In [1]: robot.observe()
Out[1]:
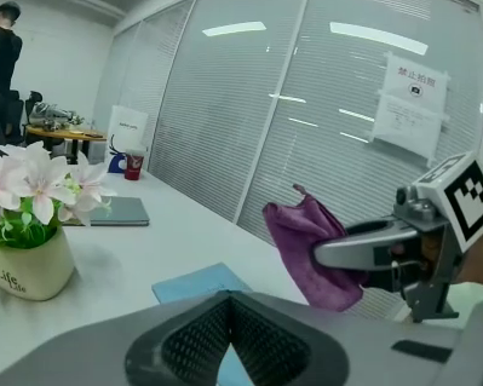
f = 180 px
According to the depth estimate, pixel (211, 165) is 125.5 centimeters from the camera.
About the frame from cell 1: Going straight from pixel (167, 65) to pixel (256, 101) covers 112.4 centimeters.
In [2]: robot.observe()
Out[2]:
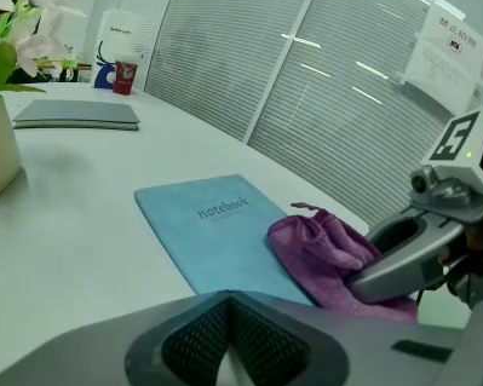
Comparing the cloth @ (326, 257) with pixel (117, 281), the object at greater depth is the cloth @ (326, 257).
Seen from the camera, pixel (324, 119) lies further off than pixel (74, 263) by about 70.3 centimeters.
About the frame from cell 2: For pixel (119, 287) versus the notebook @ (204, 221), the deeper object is the notebook @ (204, 221).
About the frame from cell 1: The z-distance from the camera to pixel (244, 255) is 42.3 centimeters.
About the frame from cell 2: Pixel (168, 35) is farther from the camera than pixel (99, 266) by 99.7 centimeters.
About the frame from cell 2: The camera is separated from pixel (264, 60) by 83.8 centimeters.
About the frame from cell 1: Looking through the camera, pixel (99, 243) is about 28.7 centimeters away.
